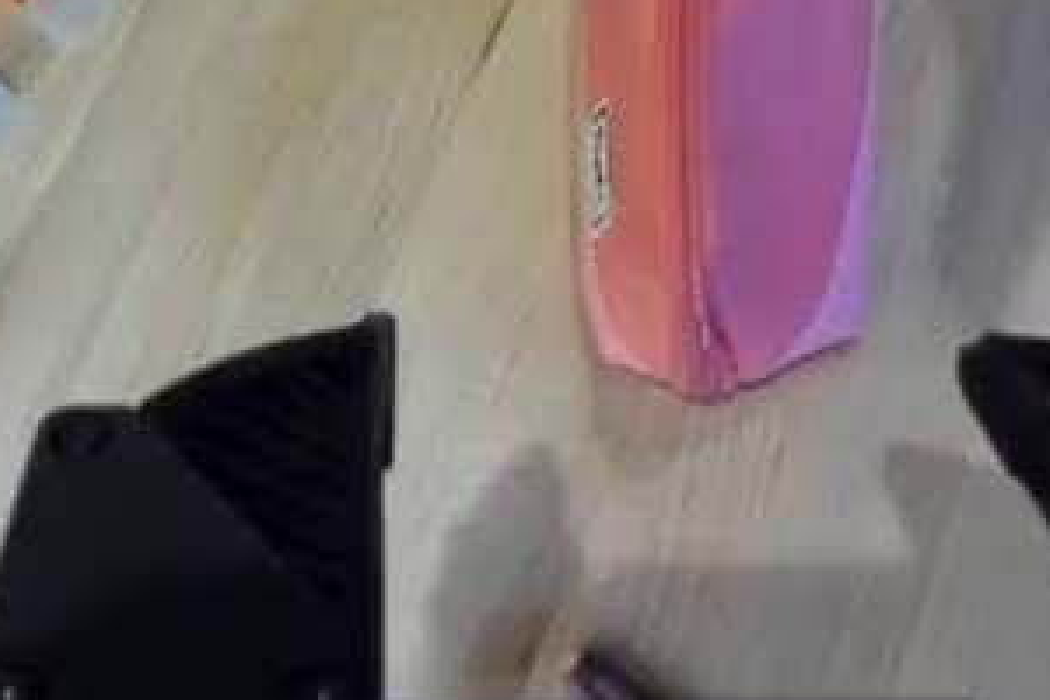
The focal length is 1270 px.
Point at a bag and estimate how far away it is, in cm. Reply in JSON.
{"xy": [726, 40], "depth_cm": 31.8}
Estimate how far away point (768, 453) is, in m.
0.370
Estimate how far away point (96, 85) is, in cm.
48.0
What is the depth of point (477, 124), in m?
0.430
